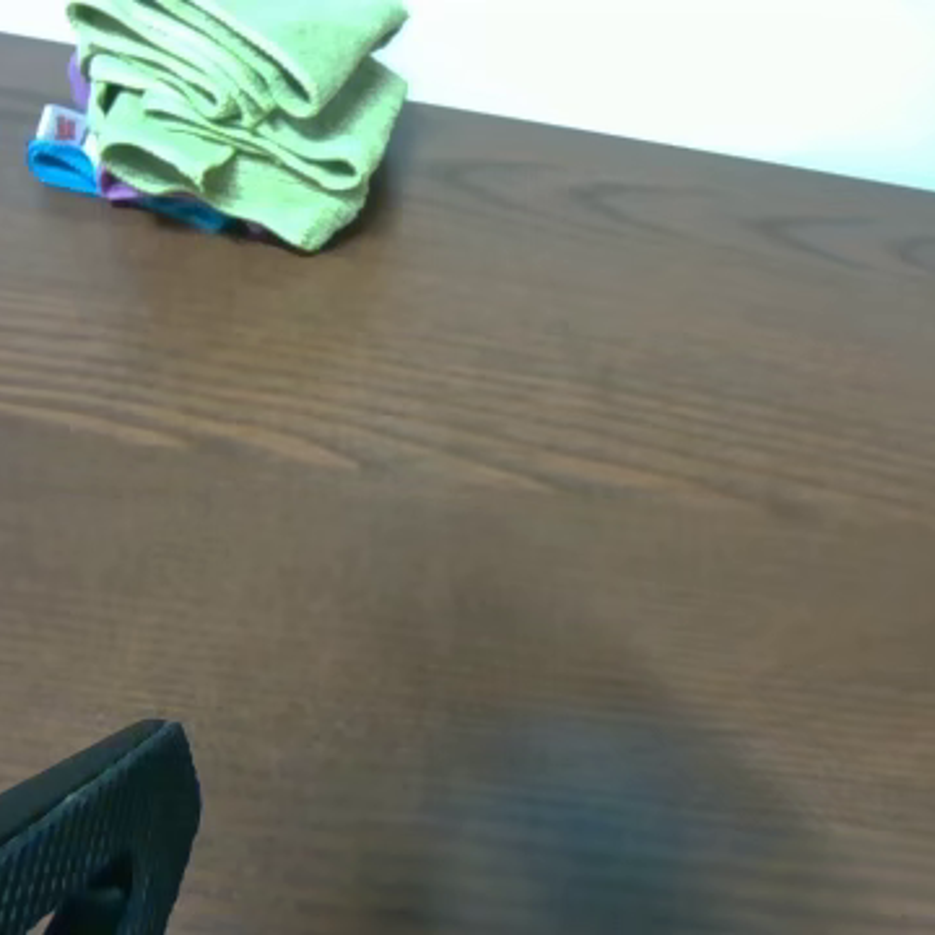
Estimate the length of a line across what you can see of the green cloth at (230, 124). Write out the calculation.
Real span ≈ 13.9 cm
Endpoints: (92, 124), (393, 124)
Apparent span = 393 − 92 = 301 px
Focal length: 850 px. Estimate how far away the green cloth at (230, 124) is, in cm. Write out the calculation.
Distance = focal length × real span / apparent span = 850 × 13.9 / 301 = 39.3 cm
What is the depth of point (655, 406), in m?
0.38
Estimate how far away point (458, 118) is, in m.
0.56
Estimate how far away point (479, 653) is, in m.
0.27
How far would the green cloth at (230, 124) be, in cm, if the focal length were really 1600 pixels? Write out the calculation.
Distance = focal length × real span / apparent span = 1600 × 13.9 / 301 = 73.9 cm
